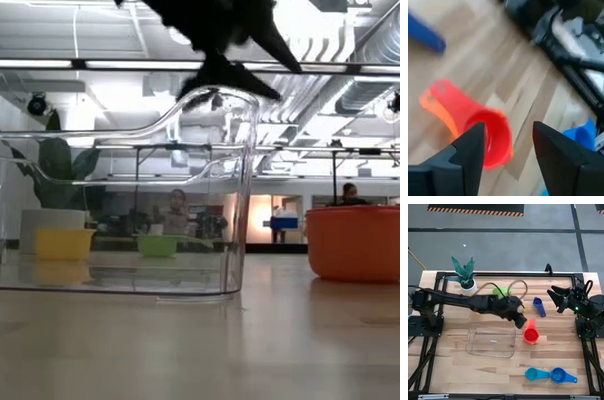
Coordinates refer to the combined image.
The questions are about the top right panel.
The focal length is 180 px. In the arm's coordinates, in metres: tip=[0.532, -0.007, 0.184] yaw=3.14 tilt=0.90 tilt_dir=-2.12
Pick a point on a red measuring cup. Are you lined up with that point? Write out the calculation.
Red measuring cup: at (493, 135)
Going straight down, the gripper lands at: (433, 153)
Gap right in the picture ≈ 0.080 m
Gap up in the picture ≈ 0.027 m
Picture right, in the arm's axes = (cos(yaw), sin(yaw)) = (cos(3.14), sin(3.14)) = (-1.000, 0.002)
Picture up, in the arm's axes = (-sin(yaw), cos(yaw)) = (-0.002, -1.000)
Move = gap right * picture right + gap up * picture up = 0.080 * (-1.000, 0.002) + 0.027 * (-0.002, -1.000) = (-0.080, -0.027) m
New position = tip + move = (0.532, -0.007) + (-0.080, -0.027) = (0.452, -0.034) m
Distance to move = sqrt((-0.080)^2 + (-0.027)^2) = 0.084 m
Lined up (within 0.02 m)? 0.084 >= 0.02, so no
